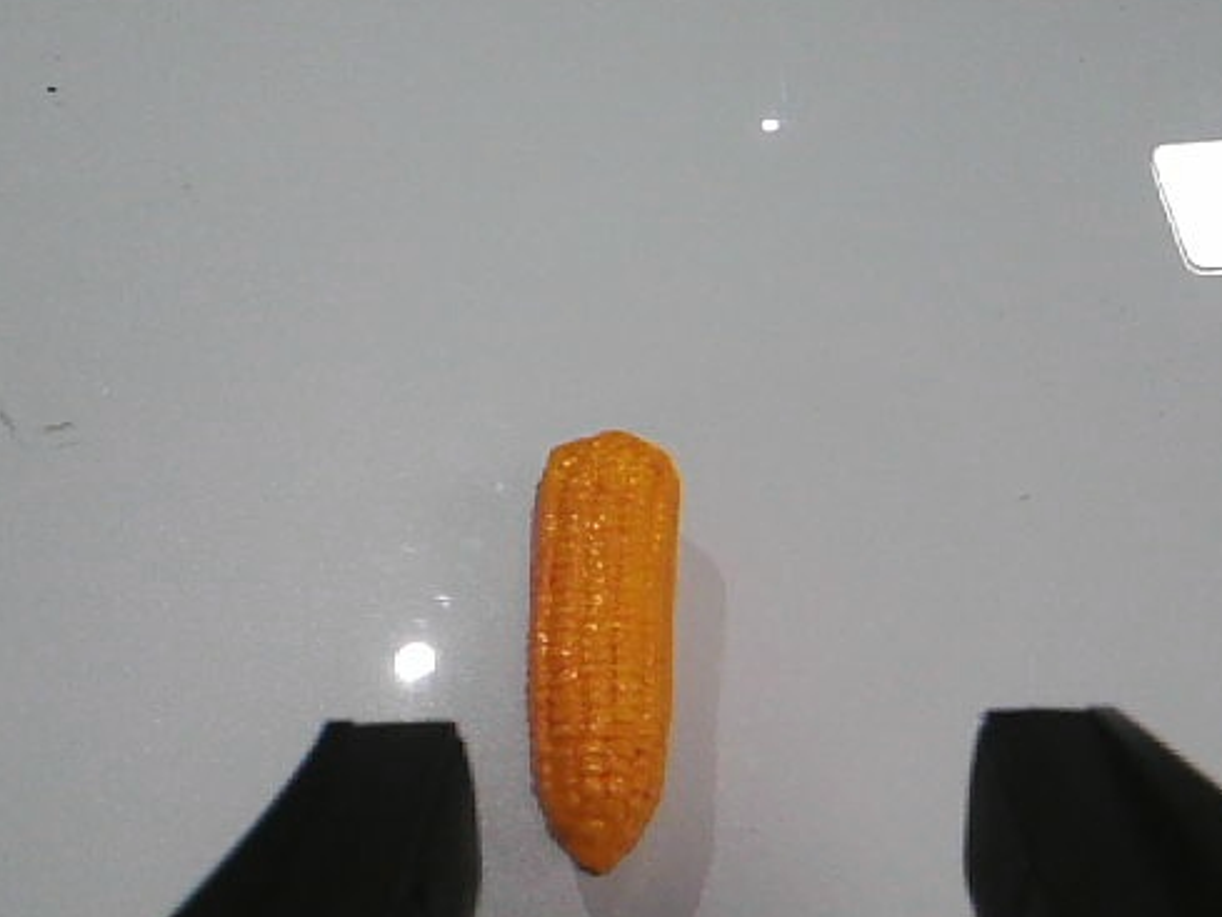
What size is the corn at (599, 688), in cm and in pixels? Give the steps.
Real size ≈ 13.2 cm
Edges: (593, 870), (609, 433)
Size in the image = √((609 − 593)² + (870 − 433)²) = 437 px
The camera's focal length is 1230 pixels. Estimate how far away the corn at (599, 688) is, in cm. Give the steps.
Distance from the camera = focal length × real size / size in the image = 1230 × 13.2 / 437 = 37.2 cm
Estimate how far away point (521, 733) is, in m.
0.37
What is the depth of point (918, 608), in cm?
39.2
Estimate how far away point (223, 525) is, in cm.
42.4
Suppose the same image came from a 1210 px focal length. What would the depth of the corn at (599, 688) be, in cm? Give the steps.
Distance from the camera = focal length × real size / size in the image = 1210 × 13.2 / 437 = 36.5 cm
